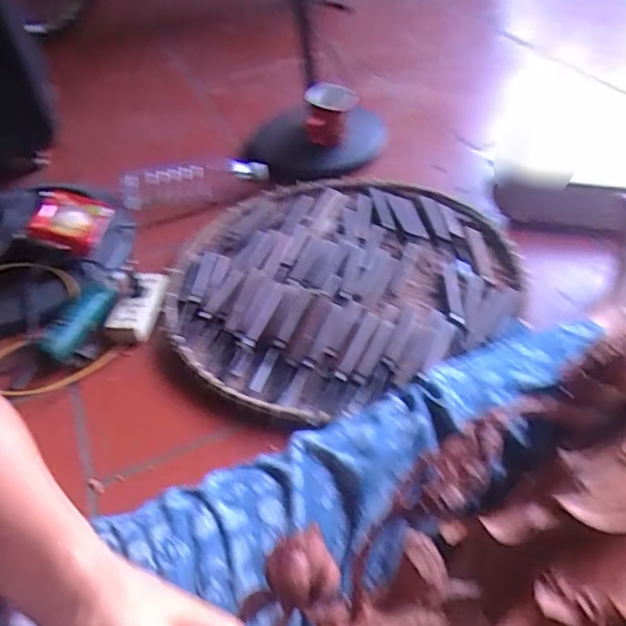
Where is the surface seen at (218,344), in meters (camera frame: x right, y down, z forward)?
(-0.130, 0.043, 0.788)

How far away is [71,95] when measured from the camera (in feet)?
4.741

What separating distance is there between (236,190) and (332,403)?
1.582 feet

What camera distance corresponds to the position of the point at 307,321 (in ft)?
2.537

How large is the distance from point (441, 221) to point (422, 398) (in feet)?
1.575

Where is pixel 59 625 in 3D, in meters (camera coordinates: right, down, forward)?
(-0.116, 0.142, 0.261)

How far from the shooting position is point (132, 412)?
74.9 cm

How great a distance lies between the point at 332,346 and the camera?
0.759m

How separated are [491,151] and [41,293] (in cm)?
85.0

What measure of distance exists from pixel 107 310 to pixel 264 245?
0.264m

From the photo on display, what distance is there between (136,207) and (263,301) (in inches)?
14.61

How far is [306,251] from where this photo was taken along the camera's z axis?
0.900 m

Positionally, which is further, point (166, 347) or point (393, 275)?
point (393, 275)

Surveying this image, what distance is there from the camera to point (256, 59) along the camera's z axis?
1.268 m

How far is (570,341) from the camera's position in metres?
0.655

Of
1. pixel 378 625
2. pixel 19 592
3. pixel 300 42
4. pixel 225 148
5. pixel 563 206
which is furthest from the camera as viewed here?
pixel 225 148

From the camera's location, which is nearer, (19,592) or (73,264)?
(19,592)

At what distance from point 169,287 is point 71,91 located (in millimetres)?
873

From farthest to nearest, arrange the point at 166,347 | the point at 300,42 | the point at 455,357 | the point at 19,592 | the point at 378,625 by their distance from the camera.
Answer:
the point at 300,42
the point at 166,347
the point at 455,357
the point at 378,625
the point at 19,592

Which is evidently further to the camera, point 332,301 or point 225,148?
point 225,148

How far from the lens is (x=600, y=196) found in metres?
0.831

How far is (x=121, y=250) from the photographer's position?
892mm

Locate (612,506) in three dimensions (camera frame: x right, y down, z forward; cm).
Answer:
(18.7, 12.1, 35.9)
